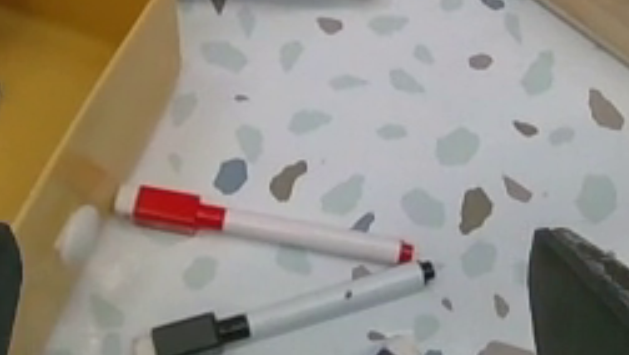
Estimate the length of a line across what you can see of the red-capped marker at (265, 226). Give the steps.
Physical size ≈ 11.3 cm
Endpoints: (116, 201), (413, 251)
Size in the image = sqrt((413 - 116)^2 + (251 - 201)^2) = 301 px
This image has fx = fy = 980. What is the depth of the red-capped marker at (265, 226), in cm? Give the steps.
Depth = focal length * physical size / size in the image = 980 * 11.3 / 301 = 36.8 cm
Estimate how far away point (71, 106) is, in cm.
38.6
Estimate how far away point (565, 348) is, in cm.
12.7
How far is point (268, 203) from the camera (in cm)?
37.7
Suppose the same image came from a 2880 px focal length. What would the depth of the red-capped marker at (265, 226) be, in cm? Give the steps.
Depth = focal length * physical size / size in the image = 2880 * 11.3 / 301 = 108.1 cm
